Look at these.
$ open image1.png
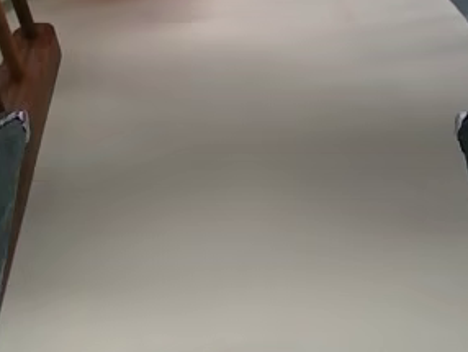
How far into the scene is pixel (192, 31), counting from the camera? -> 14.0 in
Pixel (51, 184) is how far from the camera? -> 10.9 in
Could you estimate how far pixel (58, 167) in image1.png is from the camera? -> 11.2 in
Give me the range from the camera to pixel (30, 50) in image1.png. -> 12.8 in
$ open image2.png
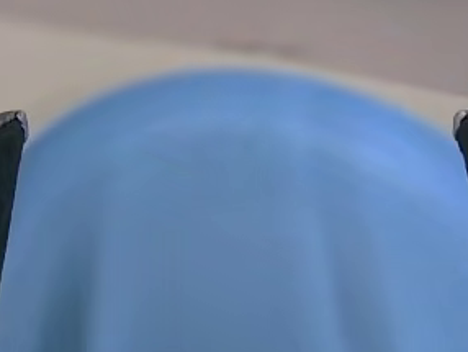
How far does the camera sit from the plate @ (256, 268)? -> 8.7 in
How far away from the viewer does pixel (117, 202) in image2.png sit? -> 8.8 in
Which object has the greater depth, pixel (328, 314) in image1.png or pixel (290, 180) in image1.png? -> Pixel (290, 180) in image1.png
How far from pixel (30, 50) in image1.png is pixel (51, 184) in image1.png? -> 3.5 in
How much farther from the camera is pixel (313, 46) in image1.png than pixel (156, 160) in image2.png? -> 3.8 in
